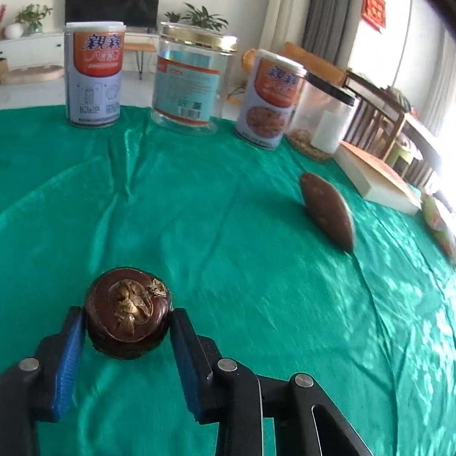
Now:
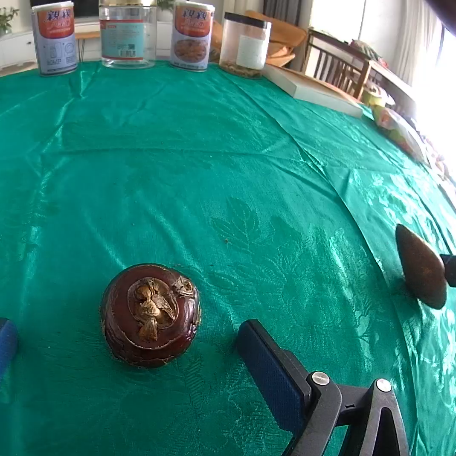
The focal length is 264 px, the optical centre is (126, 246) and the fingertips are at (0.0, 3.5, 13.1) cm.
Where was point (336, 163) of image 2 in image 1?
[401, 326]
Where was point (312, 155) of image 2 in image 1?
[384, 321]
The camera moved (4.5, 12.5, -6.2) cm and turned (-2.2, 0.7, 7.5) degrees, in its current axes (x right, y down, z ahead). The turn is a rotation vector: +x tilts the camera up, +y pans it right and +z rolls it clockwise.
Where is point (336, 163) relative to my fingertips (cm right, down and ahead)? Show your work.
Same point in image 1: (401, 326)
Lens distortion: too large to triangulate
Estimated depth ~ 20.3 cm
Right of the camera ~ 22.4 cm
Down from the camera ~ -8.9 cm
Offset = (right, down, depth) - fingertips = (22.4, -8.9, 20.3) - (0.0, 3.5, 13.1) = (22.4, -12.4, 7.2) cm
Would closing now pinch that exact spot? no
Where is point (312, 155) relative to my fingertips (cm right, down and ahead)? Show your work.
Same point in image 1: (384, 321)
Lens distortion: too large to triangulate
Estimated depth ~ 20.7 cm
Right of the camera ~ 18.9 cm
Down from the camera ~ -9.4 cm
Offset = (right, down, depth) - fingertips = (18.9, -9.4, 20.7) - (0.0, 3.5, 13.1) = (18.9, -12.9, 7.6) cm
Would closing now pinch that exact spot? no
